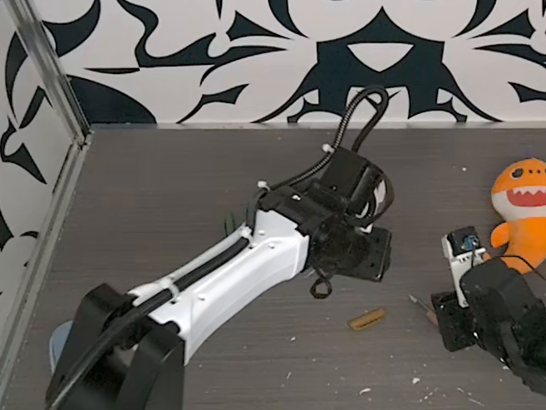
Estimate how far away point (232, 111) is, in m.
1.267
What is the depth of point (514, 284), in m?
0.655
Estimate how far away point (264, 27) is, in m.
1.136
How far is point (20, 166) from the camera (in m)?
1.099
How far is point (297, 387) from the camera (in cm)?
90.9
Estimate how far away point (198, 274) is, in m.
0.526
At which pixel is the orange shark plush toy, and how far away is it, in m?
(529, 195), 1.030 m
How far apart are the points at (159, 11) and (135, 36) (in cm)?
7.2
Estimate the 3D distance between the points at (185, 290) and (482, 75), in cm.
85.7
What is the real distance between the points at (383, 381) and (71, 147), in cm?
81.1
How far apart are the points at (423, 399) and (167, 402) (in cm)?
48.3
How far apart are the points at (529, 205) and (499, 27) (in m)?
0.333
